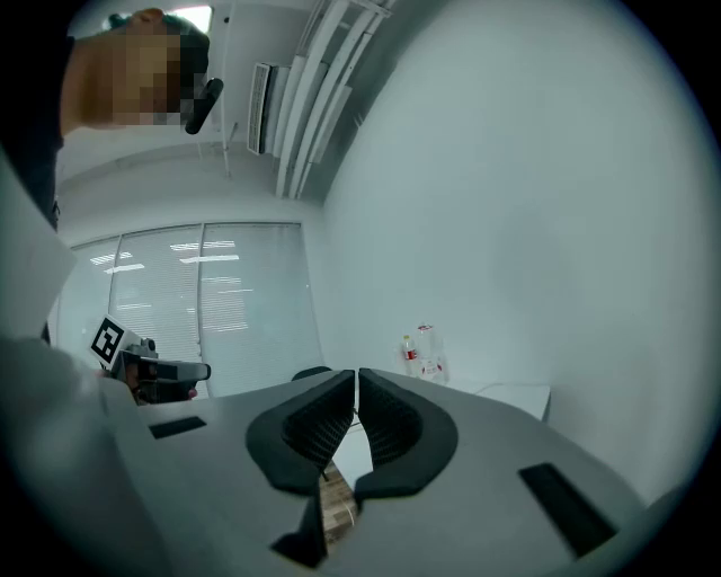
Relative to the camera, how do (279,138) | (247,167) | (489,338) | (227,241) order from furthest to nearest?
1. (247,167)
2. (227,241)
3. (279,138)
4. (489,338)

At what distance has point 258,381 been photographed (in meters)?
1.289

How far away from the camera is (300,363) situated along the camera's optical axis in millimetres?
1499

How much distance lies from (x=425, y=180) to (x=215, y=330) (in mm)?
1941

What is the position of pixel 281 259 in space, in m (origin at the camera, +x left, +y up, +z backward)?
(0.832, 0.287, -1.704)

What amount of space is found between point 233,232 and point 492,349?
2272 millimetres

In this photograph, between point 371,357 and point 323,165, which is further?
point 323,165

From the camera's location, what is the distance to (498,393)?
17.45 inches

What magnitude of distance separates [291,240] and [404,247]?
55.26 inches

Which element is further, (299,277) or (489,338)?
(299,277)

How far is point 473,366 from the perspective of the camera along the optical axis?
58.4 centimetres

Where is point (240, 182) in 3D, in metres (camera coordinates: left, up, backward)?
(1.491, 1.316, -1.679)

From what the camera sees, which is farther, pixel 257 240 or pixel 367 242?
pixel 257 240

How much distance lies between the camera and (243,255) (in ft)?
5.059

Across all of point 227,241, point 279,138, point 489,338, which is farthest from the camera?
point 227,241

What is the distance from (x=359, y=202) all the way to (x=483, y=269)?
3.452 feet

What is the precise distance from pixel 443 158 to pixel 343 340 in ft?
5.501

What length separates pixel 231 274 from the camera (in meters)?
1.444

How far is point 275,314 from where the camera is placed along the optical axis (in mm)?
1534

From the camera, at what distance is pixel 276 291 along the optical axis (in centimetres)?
159.9

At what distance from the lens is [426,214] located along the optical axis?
0.749 m

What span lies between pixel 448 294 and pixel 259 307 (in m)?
1.574

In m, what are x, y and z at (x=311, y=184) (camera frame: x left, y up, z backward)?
(0.662, 1.420, -2.103)
